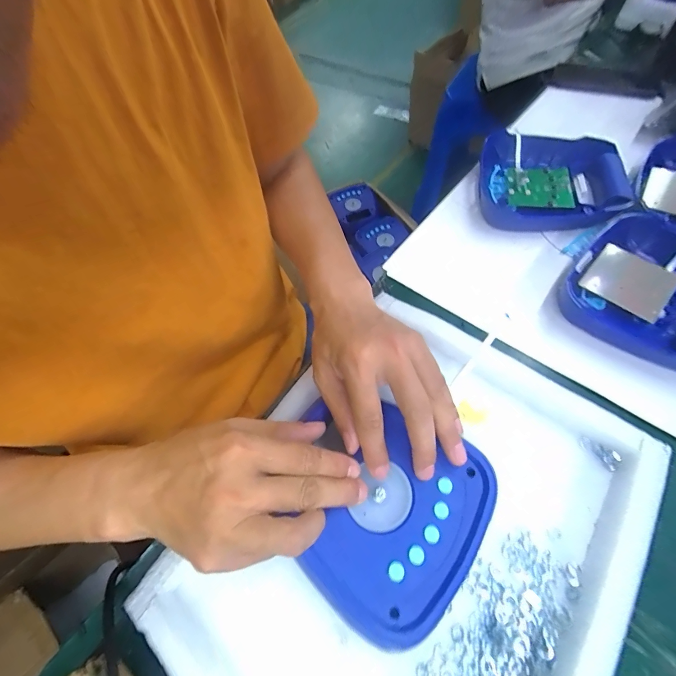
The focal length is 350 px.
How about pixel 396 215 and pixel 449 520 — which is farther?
pixel 396 215

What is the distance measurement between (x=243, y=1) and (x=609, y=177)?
475mm

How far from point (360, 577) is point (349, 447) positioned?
9.0 centimetres

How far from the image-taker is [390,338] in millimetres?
278

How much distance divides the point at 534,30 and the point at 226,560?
4.017 feet

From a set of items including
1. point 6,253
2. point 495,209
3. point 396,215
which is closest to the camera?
point 6,253

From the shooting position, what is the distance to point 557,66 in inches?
27.86

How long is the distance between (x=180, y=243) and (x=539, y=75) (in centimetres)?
88.7

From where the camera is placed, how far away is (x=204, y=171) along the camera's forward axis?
293mm

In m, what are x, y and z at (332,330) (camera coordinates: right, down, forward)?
(-0.005, -0.006, 0.297)

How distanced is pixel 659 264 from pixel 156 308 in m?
0.546

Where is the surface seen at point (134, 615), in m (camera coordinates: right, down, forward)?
(-0.151, 0.206, 0.260)

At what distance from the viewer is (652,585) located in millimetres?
281

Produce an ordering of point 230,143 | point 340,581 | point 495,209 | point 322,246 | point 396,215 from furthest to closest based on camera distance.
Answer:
point 396,215 → point 495,209 → point 322,246 → point 230,143 → point 340,581

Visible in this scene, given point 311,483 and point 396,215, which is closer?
point 311,483

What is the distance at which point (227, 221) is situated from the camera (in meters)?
0.335

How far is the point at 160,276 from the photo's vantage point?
29.5cm

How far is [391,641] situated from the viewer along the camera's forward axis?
0.236 m

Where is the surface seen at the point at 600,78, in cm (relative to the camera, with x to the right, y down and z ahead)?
(45.4, -44.9, 60.5)

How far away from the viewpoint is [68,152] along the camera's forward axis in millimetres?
204

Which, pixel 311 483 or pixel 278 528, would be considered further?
pixel 311 483

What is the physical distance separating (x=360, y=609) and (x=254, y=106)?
42.5 cm

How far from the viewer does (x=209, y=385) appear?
0.432 meters
